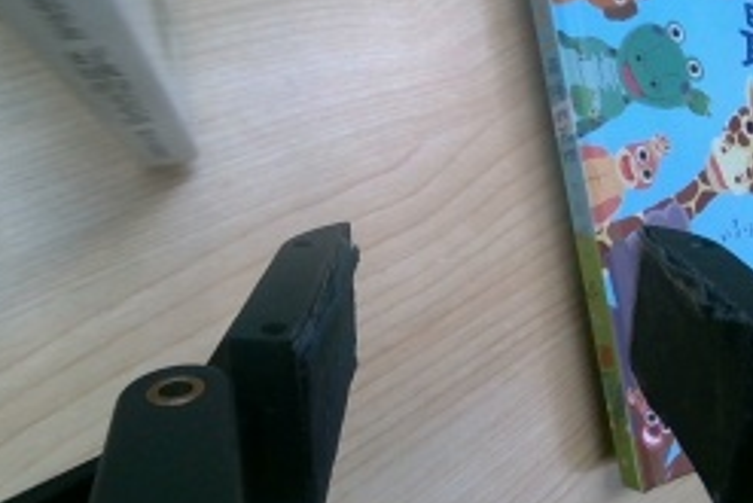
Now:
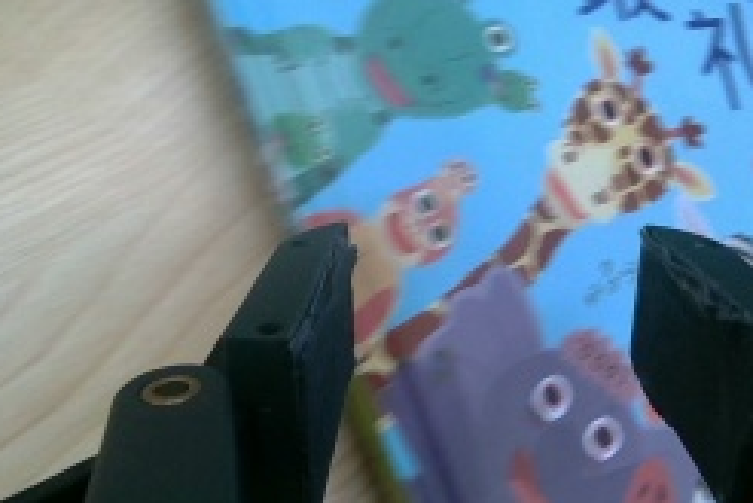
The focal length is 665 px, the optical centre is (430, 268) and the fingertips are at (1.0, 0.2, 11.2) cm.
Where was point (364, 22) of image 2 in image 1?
[624, 43]
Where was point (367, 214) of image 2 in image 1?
[612, 152]
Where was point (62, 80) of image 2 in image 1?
[447, 40]
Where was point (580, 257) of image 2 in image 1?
[722, 212]
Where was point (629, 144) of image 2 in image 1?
out of view
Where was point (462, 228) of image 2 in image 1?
[659, 175]
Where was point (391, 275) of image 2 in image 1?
[619, 190]
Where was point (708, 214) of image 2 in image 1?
out of view
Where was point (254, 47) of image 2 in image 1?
[567, 43]
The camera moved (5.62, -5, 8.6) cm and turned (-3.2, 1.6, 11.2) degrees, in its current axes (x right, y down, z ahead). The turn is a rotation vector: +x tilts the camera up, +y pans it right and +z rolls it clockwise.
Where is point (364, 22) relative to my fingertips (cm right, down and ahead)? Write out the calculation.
In image 1: (624, 43)
Lens distortion: small
Without the rotation = (624, 43) rotated by (3.2, -1.6, -11.2) degrees = (557, -30)
Disparity in x = 557 - 364 = 193 px
Pixels from centre = 557 - 430 = 127 px
Depth = (focal length * move right - pixels from centre * move ahead) / disparity = (665 * 5.62 - 127 * 8.6) / 193 = (3737.3 - 1092.2) / 193 = 2645.1 / 193 = 13.7 cm
Right of the camera = (x - centre x) * depth / focal length = (364 - 430) * 13.7 / 665 = -1.4 cm
Down from the camera = (y - centre y) * depth / focal length = (22 - 268) * 13.7 / 665 = -5.1 cm
From the fingertips = (right, down, depth) - fingertips = (-1.4, -5.1, 13.7) - (1.0, 0.2, 11.2) = (-2.4, -5.3, 2.5) cm
Between the fingers? no
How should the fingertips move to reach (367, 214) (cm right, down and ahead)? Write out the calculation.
In image 1: (612, 152)
Lens distortion: small
Without the rotation = (612, 152) rotated by (3.2, -1.6, -11.2) degrees = (565, 83)
Disparity in x = 565 - 367 = 198 px
Pixels from centre = 565 - 430 = 135 px
Depth = (focal length * move right - pixels from centre * move ahead) / disparity = (665 * 5.62 - 135 * 8.6) / 198 = (3737.3 - 1161) / 198 = 2576.3 / 198 = 13.0 cm
Right of the camera = (x - centre x) * depth / focal length = (367 - 430) * 13.0 / 665 = -1.2 cm
Down from the camera = (y - centre y) * depth / focal length = (214 - 268) * 13.0 / 665 = -1.1 cm
From the fingertips = (right, down, depth) - fingertips = (-1.2, -1.1, 13.0) - (1.0, 0.2, 11.2) = (-2.2, -1.3, 1.8) cm
Between the fingers? no
